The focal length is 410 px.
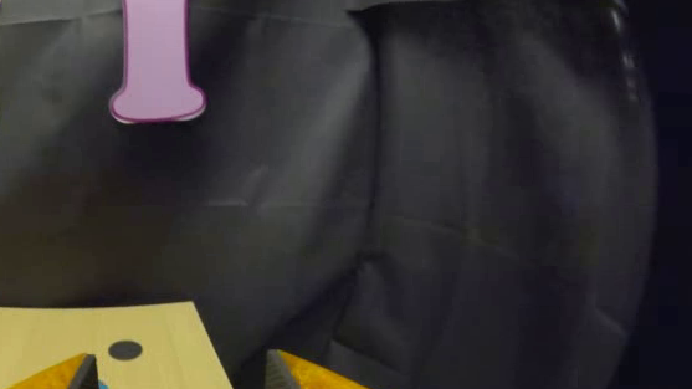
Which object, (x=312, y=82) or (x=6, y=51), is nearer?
(x=6, y=51)

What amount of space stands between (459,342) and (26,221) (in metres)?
0.920

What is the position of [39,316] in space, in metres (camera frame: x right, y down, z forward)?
(-0.518, 0.265, 0.501)

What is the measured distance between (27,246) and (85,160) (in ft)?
0.709

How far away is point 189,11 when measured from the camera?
0.541 metres

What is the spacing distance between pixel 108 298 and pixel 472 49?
0.906 metres

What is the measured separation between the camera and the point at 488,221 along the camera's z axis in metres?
0.756

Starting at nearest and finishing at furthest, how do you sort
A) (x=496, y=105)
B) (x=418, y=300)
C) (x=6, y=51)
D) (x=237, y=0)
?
(x=6, y=51) → (x=237, y=0) → (x=496, y=105) → (x=418, y=300)

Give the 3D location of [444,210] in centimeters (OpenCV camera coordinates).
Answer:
(21.4, 3.9, 81.8)

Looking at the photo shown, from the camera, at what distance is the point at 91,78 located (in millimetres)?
482

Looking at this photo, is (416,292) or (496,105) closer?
(496,105)

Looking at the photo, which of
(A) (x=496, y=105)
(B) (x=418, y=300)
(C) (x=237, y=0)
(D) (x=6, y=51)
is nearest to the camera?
(D) (x=6, y=51)

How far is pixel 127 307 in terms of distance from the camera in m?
0.616

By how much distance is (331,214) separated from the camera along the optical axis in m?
0.856

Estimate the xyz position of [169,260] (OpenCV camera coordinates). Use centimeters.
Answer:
(-31.9, 14.3, 65.7)

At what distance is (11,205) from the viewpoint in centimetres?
46.4

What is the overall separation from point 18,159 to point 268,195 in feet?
1.538

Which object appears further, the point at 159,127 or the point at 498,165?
the point at 498,165

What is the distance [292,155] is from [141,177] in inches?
11.76

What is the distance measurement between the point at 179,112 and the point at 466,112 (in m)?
0.553

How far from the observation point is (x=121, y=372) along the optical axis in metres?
0.442

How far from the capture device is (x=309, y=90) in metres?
0.755

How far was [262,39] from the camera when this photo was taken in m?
0.665
